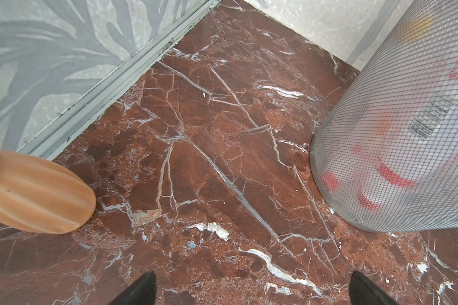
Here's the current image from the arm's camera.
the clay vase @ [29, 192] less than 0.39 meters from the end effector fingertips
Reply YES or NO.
YES.
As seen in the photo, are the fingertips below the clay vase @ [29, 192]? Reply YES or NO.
YES.
